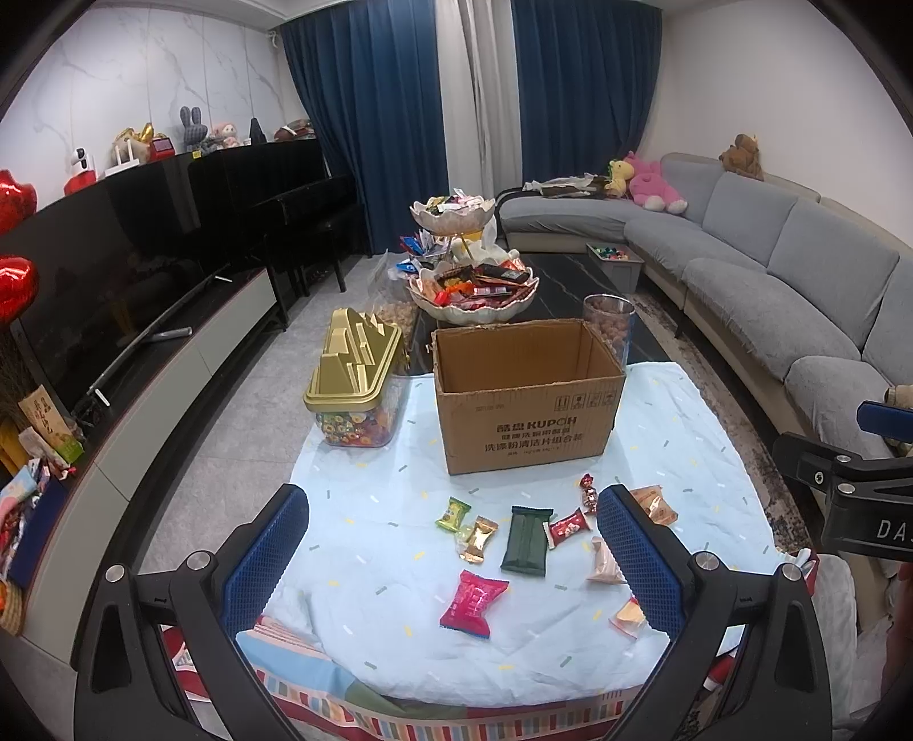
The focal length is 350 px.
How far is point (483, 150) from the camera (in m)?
2.203
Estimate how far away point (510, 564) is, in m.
0.370
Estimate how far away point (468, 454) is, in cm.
45.6
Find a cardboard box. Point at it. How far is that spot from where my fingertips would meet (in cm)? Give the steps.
Where the fingertips would meet: pixel (452, 478), depth ~ 13.1 cm
Cardboard box: pixel (528, 392), depth ~ 39.2 cm
Ahead = object depth - fingertip depth = 39.2 - 13.1 = 26.1 cm
Right of the fingertips ~ 8.6 cm
Down from the fingertips ~ -2.9 cm
Straight-line distance = sqrt(ahead**2 + right**2 + down**2) = sqrt(26.1**2 + 8.6**2 + (-2.9)**2) = 27.6 cm
